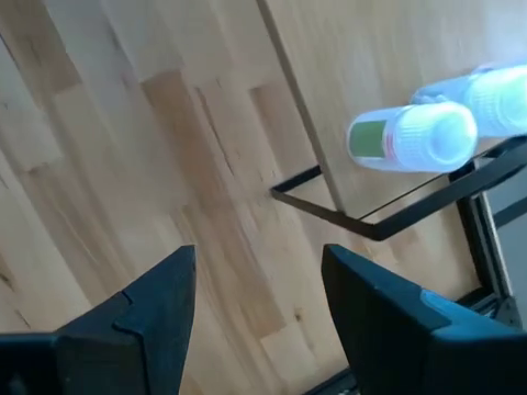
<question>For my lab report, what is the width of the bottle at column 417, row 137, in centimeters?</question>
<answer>3.1 cm</answer>
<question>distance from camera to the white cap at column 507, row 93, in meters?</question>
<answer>0.166 m</answer>
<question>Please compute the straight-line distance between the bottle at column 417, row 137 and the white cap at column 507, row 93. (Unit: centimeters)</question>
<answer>5.1 cm</answer>
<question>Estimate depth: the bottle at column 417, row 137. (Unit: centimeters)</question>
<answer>16.0 cm</answer>
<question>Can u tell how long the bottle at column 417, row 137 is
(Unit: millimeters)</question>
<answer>67 mm</answer>
